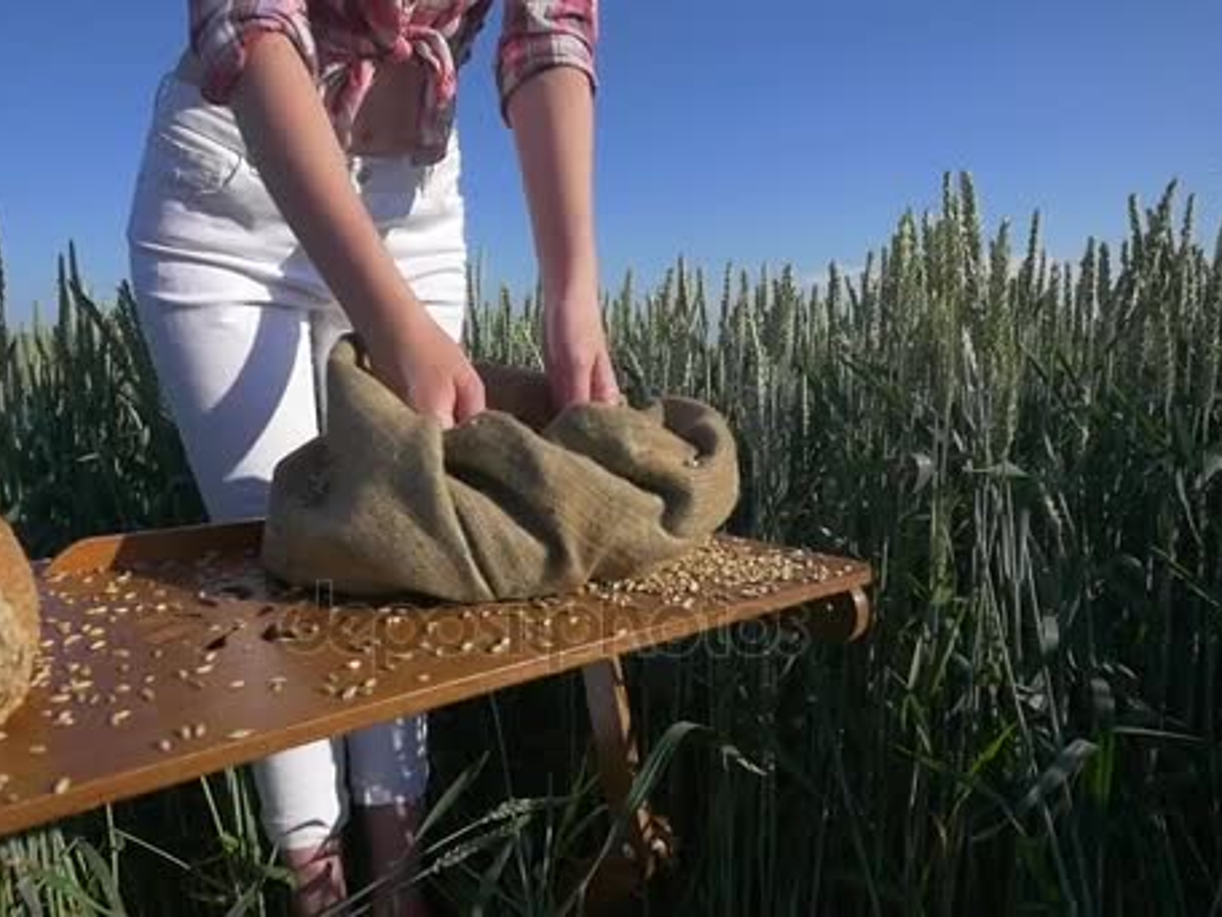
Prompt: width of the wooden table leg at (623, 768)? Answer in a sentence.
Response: I'd put it at 5 cm.

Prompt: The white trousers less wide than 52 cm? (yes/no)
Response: Yes

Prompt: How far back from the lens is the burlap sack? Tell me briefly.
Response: 120 cm from the camera.

